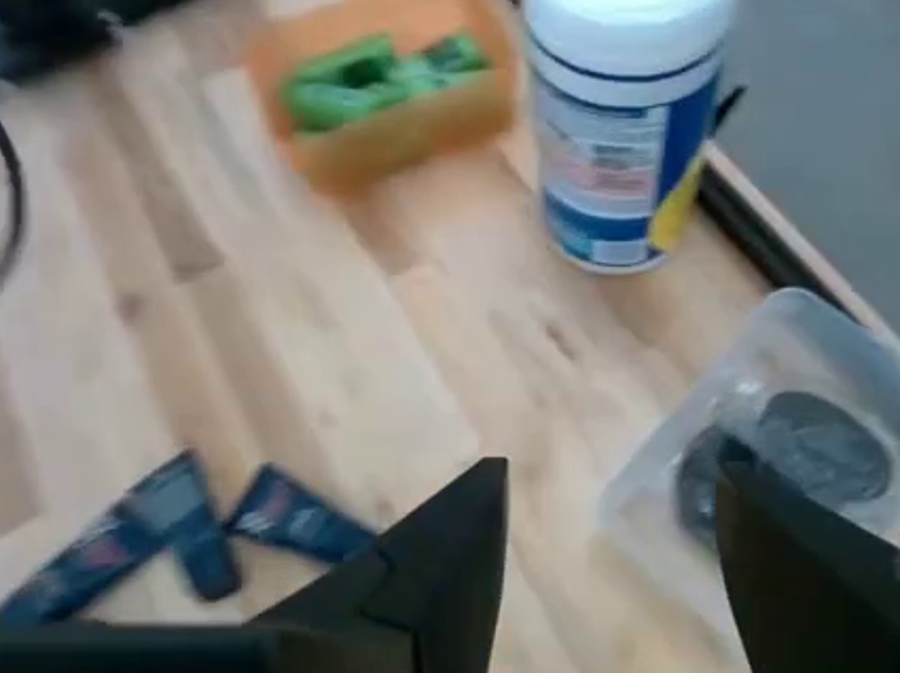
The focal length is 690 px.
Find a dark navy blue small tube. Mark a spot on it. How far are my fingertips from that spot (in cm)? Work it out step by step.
Where the fingertips would meet: pixel (613, 489), depth ≈ 10.9 cm
Dark navy blue small tube: pixel (284, 517), depth ≈ 41.6 cm
Forward = object depth − fingertip depth = 41.6 − 10.9 = 30.7 cm
Right of the fingertips ≈ -16.9 cm
Down from the fingertips ≈ 7.0 cm
Straight-line distance = √(forward² + right² + down²) = √(30.7² + (-16.9)² + 7.0²) = 35.7 cm
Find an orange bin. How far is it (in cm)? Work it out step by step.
Location: (350, 155)
Edges: (267, 121), (512, 40)
Apparent span = √((512 − 267)² + (121 − 40)²) = 258 px
Actual span ≈ 19.2 cm
Distance = focal length × actual span / apparent span = 690 × 19.2 / 258 = 51.3 cm
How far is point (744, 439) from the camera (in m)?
0.38
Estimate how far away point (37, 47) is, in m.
0.59
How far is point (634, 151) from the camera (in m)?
0.37
